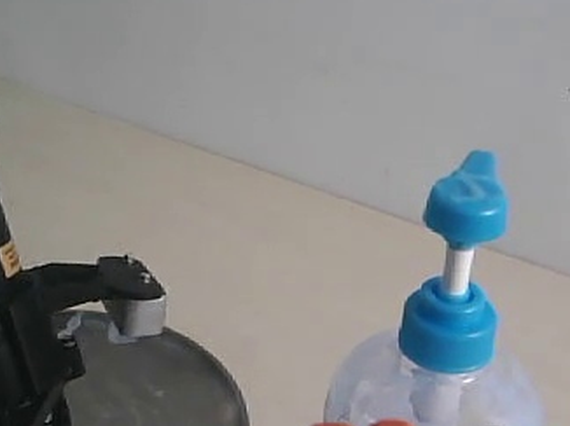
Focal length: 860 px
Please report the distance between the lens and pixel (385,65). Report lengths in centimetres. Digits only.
78.8
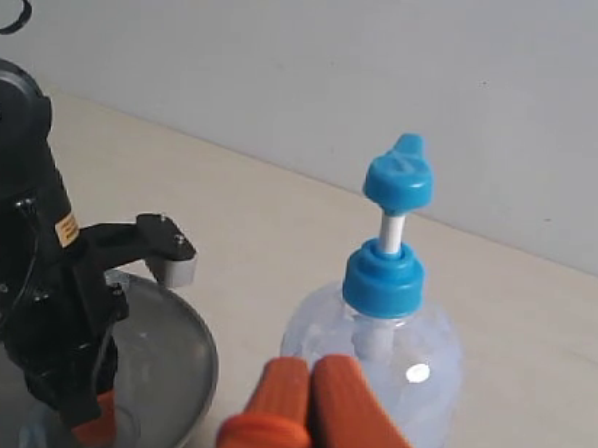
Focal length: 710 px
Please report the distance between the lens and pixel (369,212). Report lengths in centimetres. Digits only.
80.9
